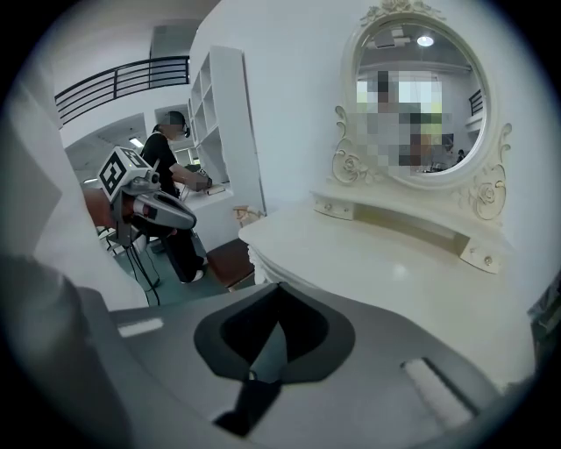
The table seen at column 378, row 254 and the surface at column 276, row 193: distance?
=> It's about 80.6 cm.
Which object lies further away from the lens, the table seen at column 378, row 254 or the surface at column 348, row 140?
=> Farther: the surface at column 348, row 140
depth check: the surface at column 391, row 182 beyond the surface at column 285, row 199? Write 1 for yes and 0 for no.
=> 0
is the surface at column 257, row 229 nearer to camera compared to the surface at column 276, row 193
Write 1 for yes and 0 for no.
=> 1
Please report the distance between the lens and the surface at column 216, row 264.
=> Its depth is about 83.4 cm.
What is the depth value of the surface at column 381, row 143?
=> Looks like 36.3 cm.
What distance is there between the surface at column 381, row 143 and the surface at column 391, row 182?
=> 14.6 cm or so.
